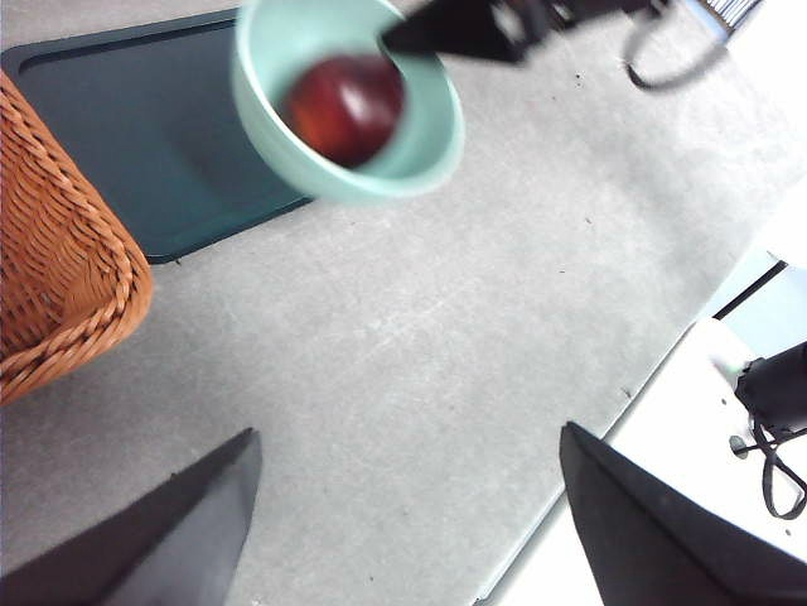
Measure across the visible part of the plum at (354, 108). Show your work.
Actual span ≈ 5.9 cm
Edges: (311, 65), (387, 141)
Span in pixels = √((387 - 311)² + (141 - 65)²) = 107 px
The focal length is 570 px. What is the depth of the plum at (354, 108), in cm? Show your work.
Depth = focal length × actual span / span in pixels = 570 × 5.9 / 107 = 31.4 cm
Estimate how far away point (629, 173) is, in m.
0.58
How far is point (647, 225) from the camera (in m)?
0.55
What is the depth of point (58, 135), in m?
0.34
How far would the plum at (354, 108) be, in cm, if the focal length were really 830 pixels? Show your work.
Depth = focal length × actual span / span in pixels = 830 × 5.9 / 107 = 45.8 cm
